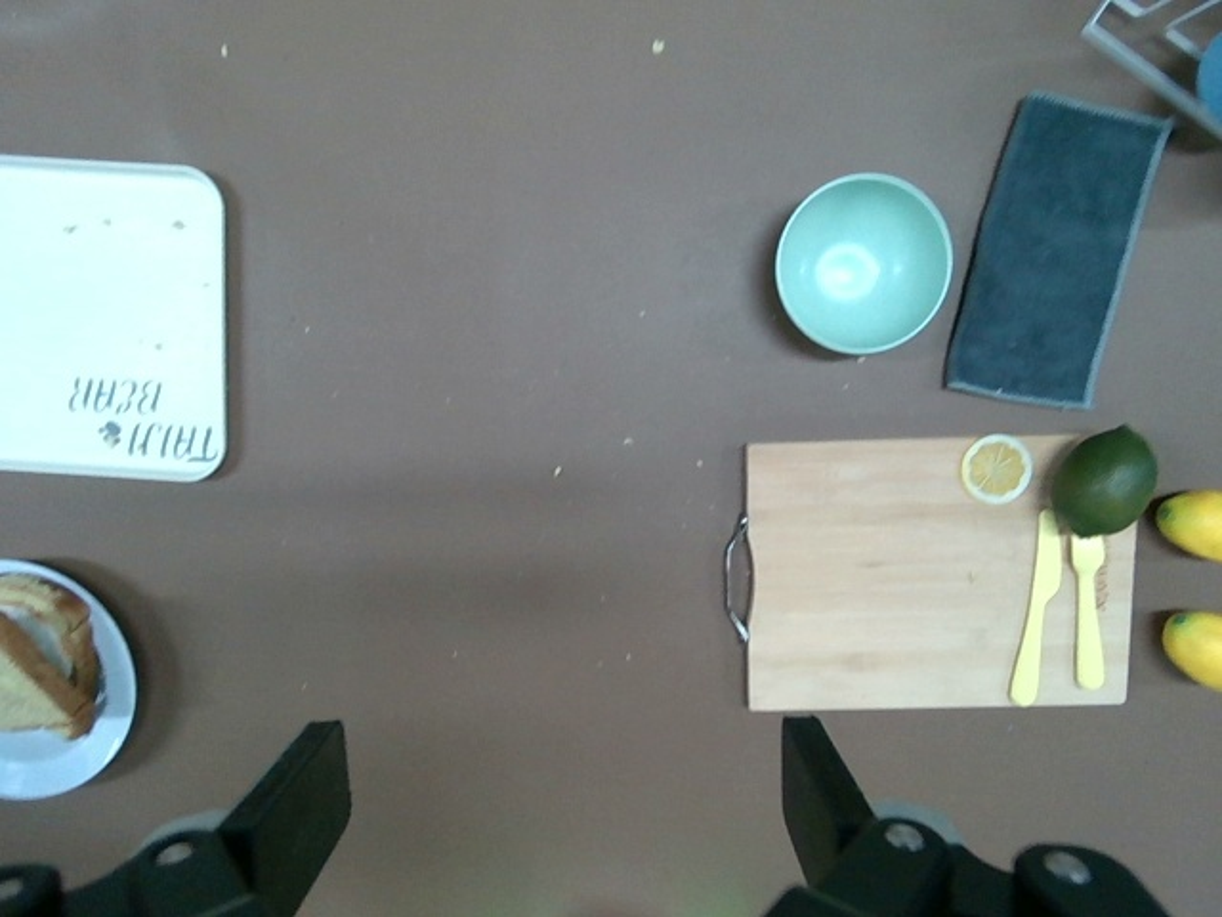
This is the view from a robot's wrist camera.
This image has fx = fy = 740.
x, y, z in mm of the lemon slice relative to the camera (x right, y down, z forward)?
(320, 5, 612)

